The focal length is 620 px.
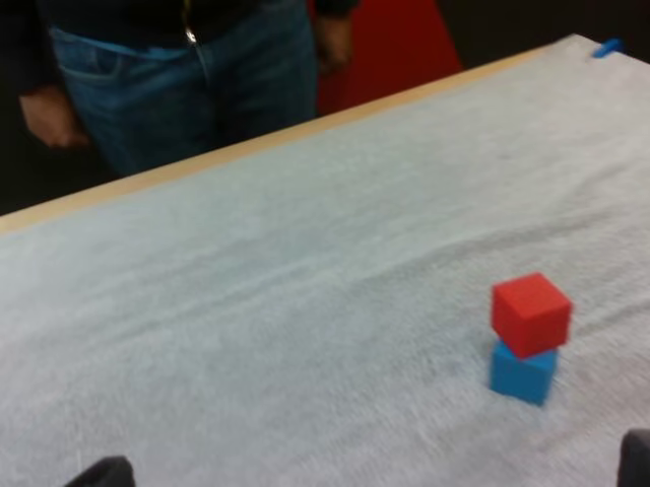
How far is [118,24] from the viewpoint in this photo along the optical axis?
2.384 feet

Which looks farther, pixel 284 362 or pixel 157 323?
pixel 157 323

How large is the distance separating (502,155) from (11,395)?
0.483m

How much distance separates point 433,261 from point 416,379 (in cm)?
11.9

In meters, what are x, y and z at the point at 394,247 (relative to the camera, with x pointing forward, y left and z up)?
(0.543, -0.050, 0.007)

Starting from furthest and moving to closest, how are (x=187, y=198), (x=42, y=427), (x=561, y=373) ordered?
(x=187, y=198) > (x=42, y=427) > (x=561, y=373)

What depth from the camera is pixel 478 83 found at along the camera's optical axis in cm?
71.1

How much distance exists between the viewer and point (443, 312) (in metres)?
0.484

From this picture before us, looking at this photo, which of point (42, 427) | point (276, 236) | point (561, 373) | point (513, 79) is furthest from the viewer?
point (513, 79)

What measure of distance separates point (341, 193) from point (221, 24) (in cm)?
31.9

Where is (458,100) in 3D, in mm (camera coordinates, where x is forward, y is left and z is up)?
(692, -135, 172)

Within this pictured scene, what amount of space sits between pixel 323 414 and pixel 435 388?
0.081 meters

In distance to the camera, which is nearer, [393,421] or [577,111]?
[393,421]

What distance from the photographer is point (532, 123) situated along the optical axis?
64.3 cm

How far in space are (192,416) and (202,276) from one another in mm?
141

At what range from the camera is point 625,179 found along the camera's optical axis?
0.564m

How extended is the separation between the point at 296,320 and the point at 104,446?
167 millimetres

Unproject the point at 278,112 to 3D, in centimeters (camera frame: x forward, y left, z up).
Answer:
(88.1, 8.4, 20.3)

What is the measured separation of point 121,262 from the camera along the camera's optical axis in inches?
22.89

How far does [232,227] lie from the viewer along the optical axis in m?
0.593

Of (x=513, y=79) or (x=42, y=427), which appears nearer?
(x=42, y=427)

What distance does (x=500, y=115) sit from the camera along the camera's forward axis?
2.170ft

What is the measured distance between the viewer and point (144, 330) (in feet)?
1.694
